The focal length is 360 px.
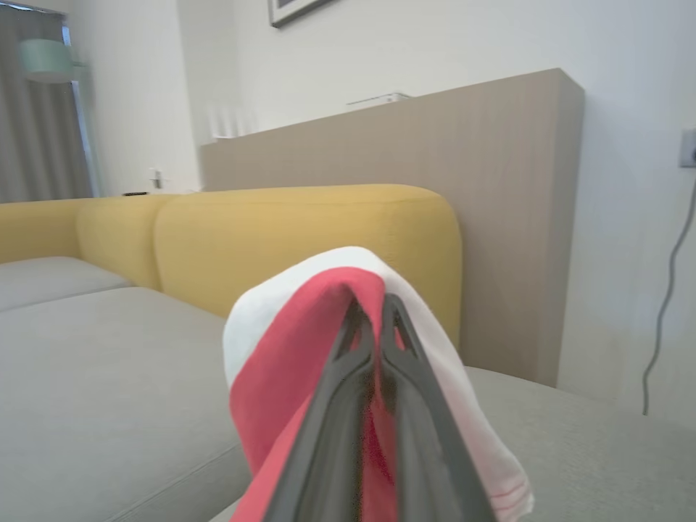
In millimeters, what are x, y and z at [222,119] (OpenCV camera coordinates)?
(-574, -648, 1692)

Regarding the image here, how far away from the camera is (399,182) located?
0.95 meters

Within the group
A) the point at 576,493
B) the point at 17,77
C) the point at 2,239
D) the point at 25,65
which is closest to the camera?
the point at 576,493

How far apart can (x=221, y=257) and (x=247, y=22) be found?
4.182 feet

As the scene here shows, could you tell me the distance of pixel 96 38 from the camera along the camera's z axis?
234.6 cm

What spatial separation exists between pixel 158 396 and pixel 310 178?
0.81 metres

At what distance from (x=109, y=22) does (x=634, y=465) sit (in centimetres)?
295.1

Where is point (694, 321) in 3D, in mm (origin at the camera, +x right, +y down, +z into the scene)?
(792, 137, 724)

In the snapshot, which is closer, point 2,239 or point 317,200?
point 317,200

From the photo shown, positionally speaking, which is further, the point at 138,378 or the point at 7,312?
the point at 7,312

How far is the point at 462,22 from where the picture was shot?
1008mm

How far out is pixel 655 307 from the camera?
775 millimetres

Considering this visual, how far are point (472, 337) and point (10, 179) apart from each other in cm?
332.7

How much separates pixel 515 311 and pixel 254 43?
1641 millimetres

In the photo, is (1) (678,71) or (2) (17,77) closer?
(1) (678,71)

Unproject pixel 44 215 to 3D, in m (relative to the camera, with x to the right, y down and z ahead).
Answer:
(-1.729, -0.258, 2.102)

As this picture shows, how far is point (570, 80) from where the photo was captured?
70.1 cm

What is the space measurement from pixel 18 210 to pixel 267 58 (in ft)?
5.41

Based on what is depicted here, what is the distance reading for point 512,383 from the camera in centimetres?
53.4

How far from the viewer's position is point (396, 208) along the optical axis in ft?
2.20

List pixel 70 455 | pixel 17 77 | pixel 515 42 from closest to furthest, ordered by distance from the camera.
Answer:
pixel 70 455 < pixel 515 42 < pixel 17 77

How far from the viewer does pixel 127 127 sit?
2.21 metres

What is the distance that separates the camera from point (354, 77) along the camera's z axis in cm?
131.2
